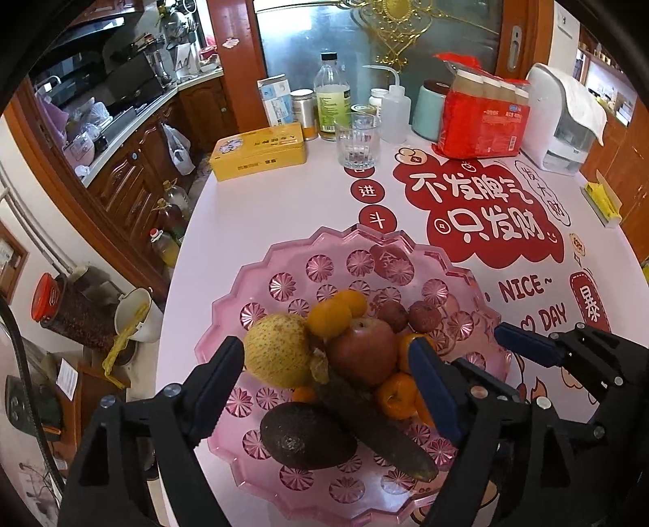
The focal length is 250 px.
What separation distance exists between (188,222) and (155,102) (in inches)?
36.92

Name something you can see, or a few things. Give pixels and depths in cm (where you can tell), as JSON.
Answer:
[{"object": "white appliance", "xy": [564, 117]}, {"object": "dark cucumber", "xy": [372, 429], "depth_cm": 17.1}, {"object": "yellow tin", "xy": [259, 151], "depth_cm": 40.6}, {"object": "red package", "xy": [482, 121], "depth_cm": 35.2}, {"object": "avocado", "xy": [306, 435], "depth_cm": 15.0}, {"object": "red apple", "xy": [363, 352], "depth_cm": 19.5}]

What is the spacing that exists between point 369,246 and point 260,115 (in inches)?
17.97

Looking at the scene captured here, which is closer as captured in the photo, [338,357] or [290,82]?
[338,357]

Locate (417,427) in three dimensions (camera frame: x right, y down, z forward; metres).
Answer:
(0.088, 0.141, 0.189)

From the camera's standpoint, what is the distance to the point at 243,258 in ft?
1.092

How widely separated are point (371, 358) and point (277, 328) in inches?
3.16

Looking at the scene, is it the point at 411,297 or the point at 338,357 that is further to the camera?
the point at 411,297

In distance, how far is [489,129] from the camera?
1.210 feet

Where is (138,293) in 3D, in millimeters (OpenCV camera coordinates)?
(-920, 91, 991)

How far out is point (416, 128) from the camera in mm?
483

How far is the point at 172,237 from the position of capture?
1.224 m

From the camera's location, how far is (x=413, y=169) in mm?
417

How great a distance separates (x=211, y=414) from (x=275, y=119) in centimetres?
56.6

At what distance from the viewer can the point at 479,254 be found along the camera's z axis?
30.9 cm

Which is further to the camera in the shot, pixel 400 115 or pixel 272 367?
pixel 400 115

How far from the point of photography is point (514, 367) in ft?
0.724

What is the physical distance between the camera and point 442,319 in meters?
0.230
